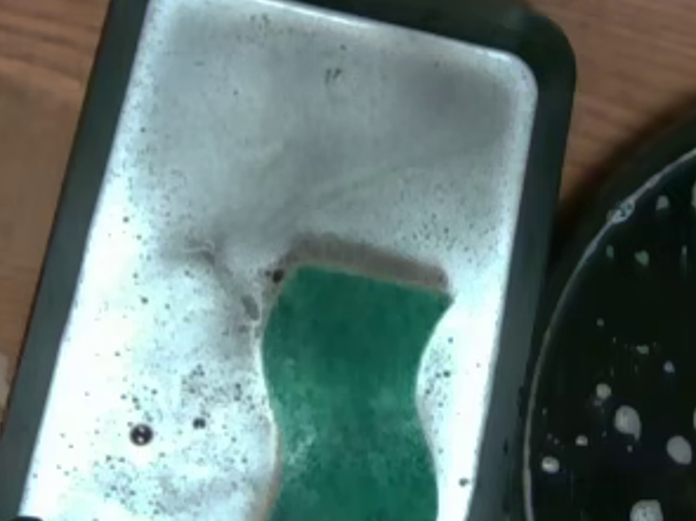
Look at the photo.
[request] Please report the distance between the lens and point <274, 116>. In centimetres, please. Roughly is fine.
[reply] approx. 33 cm
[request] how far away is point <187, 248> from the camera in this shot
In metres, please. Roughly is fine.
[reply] approx. 0.31 m
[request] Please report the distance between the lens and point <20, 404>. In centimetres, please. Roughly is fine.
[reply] approx. 28 cm
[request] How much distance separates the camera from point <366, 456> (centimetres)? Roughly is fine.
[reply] approx. 29 cm
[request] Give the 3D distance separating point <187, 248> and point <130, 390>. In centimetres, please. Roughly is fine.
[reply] approx. 6 cm
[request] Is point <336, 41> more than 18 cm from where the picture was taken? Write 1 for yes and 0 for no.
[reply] 1
